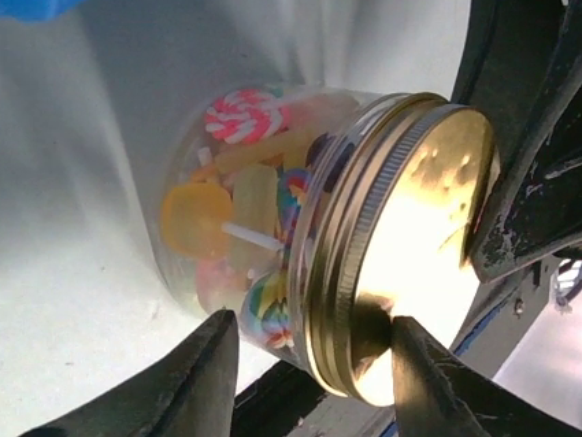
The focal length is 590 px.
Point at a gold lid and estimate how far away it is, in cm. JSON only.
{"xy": [390, 267], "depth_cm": 13.8}
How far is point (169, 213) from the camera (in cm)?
16.1
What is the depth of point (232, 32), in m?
0.168
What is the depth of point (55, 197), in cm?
13.9
